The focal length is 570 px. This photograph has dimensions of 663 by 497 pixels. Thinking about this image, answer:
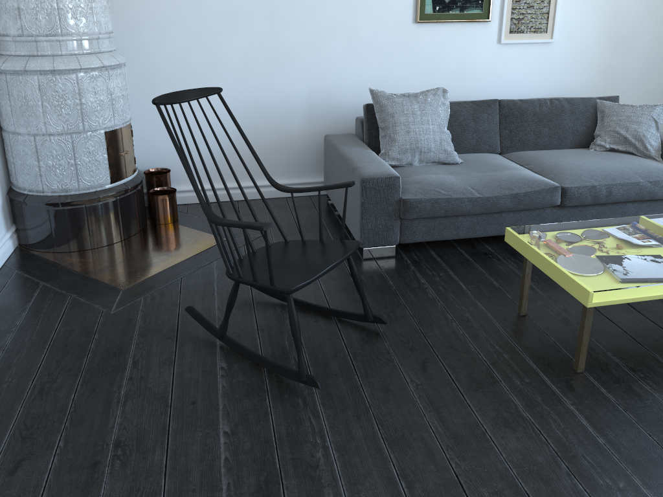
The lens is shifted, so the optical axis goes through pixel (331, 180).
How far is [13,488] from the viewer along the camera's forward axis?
66.3 inches

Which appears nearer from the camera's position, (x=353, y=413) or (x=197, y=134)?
(x=353, y=413)

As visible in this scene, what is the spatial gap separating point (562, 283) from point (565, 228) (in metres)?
10.6

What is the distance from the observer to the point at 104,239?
10.8ft

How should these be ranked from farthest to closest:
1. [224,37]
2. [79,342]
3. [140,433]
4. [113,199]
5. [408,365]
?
[224,37] → [113,199] → [79,342] → [408,365] → [140,433]

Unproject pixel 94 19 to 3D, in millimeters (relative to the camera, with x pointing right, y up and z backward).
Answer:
(-1286, 875, -3089)

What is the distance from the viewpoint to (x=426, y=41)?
13.2 ft

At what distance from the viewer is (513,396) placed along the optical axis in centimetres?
207

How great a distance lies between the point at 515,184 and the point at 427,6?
147cm

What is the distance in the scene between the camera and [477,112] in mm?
3847

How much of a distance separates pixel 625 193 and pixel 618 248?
8.26m

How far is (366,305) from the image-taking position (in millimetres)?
2466

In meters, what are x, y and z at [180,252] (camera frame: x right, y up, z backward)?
(-0.85, -0.41, -3.23)

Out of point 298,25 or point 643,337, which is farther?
point 298,25

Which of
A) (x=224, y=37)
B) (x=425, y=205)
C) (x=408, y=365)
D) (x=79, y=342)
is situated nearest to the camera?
(x=408, y=365)

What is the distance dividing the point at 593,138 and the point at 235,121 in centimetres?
271

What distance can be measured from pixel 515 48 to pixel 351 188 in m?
1.87

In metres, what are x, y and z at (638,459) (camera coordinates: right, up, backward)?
(0.96, -0.88, -1.79)

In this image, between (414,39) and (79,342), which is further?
(414,39)

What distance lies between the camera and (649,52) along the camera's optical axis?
442 centimetres

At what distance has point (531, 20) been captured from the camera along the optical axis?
13.6 ft

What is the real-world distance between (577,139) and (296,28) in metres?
2.09

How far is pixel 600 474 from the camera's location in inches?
68.3
